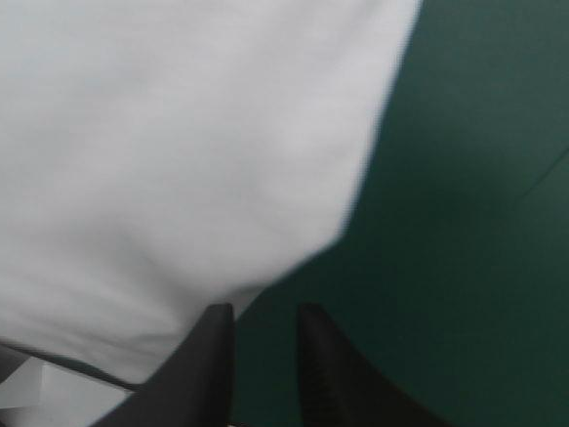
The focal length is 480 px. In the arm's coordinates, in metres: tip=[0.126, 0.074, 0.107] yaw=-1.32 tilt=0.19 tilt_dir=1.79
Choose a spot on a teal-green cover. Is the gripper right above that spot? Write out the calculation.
Teal-green cover: pixel (444, 280)
Spot straight below the gripper: (281, 275)
Gap right in the image ~ 0.050 m
Gap up in the image ~ 0.004 m
Image right, in the arm's axes = (cos(yaw), sin(yaw)) = (cos(-1.32), sin(-1.32)) = (0.248, -0.969)
Image up, in the arm's axes = (-sin(yaw), cos(yaw)) = (0.969, 0.248)
Move = gap right * image right + gap up * image up = 0.050 * (0.248, -0.969) + 0.004 * (0.969, 0.248) = (0.016, -0.047) m
New position = tip + move = (0.126, 0.074) + (0.016, -0.047) = (0.142, 0.027) m
Distance to move = sqrt(0.016**2 + (-0.047)**2) = 0.050 m
Lined up (within 0.02 m)? 0.050 >= 0.02, so no
